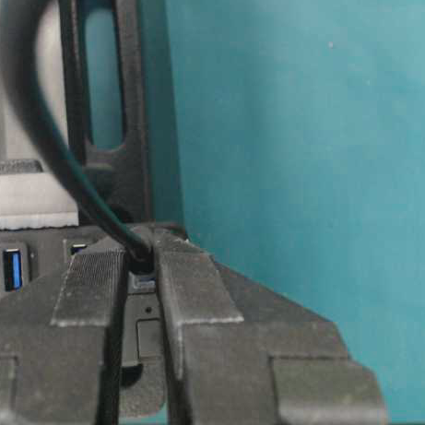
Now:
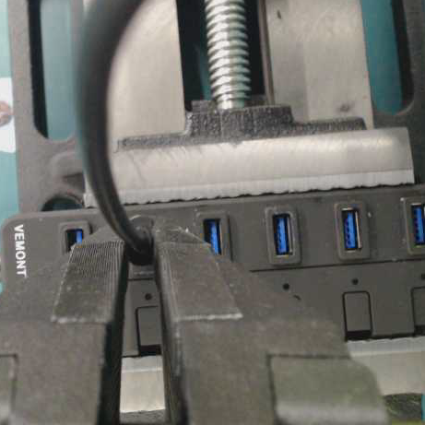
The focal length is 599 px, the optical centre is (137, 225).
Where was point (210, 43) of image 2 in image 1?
out of view
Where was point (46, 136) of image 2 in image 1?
out of view
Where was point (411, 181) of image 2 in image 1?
[75, 223]
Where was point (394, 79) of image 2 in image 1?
[116, 117]
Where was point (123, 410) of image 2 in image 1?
out of view
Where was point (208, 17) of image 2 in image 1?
out of view
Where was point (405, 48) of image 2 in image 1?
[123, 88]
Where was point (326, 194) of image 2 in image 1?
out of view
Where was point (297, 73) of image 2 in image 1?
out of view
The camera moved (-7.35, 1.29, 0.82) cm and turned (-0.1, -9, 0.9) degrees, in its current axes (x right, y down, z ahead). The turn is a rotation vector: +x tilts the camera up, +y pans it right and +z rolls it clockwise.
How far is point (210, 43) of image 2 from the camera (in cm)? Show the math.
Match in image 1: out of view, so can't triangulate
Depth by eye ≈ 20.0 cm
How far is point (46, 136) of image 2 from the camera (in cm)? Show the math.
Match in image 1: out of view, so can't triangulate
Depth by eye ≈ 23.9 cm
